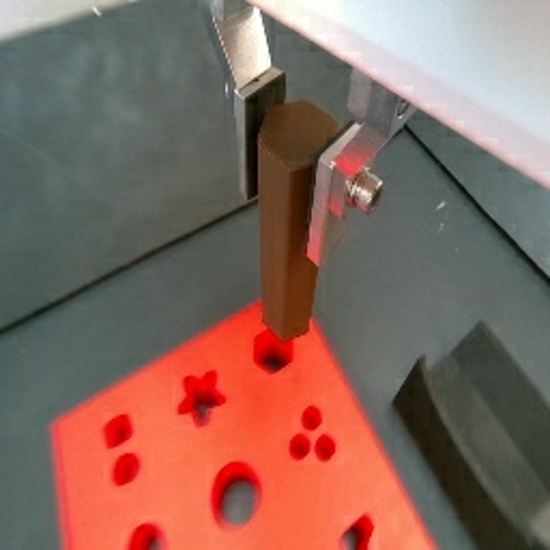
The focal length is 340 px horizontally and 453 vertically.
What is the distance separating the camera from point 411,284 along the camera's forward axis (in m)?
0.40

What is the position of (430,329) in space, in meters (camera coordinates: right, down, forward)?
(0.179, 0.043, 0.370)

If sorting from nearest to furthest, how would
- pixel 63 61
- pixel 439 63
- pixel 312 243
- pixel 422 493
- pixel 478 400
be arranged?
pixel 439 63, pixel 312 243, pixel 422 493, pixel 478 400, pixel 63 61

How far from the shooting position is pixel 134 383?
293 millimetres

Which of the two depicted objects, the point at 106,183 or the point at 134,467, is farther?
the point at 106,183

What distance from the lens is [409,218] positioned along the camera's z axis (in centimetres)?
44.6

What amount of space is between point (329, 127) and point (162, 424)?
0.23 m

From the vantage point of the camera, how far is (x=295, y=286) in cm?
16.7

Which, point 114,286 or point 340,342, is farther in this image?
point 114,286

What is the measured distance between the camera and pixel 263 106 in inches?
5.23

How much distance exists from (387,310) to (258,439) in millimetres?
194

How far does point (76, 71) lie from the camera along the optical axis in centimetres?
36.3

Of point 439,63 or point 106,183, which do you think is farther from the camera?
point 106,183

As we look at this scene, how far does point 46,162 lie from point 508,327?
20.75 inches

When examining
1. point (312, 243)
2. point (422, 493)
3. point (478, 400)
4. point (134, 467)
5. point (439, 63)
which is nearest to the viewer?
point (439, 63)

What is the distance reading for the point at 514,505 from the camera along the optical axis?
0.28 meters

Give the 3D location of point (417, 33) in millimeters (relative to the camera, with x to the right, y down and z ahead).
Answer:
(28, -35, 63)

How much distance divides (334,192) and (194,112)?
344mm

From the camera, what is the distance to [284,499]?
9.88 inches

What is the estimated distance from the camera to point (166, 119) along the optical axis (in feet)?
1.31

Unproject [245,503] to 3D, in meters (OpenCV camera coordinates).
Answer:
(-0.020, 0.148, 0.291)

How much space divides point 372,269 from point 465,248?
12.4 centimetres

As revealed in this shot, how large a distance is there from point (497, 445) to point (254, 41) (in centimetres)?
33.7
